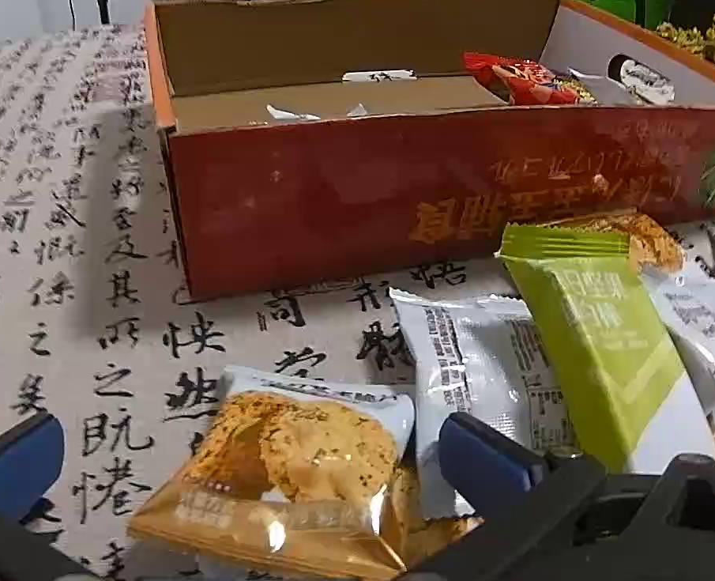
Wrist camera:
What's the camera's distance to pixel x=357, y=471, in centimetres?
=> ~13.3 cm
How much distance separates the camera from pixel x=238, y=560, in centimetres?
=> ~11.6 cm
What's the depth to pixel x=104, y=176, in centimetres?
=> ~29.1 cm
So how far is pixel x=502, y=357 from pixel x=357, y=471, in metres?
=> ~0.059 m
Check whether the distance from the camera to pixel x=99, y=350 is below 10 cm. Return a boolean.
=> False
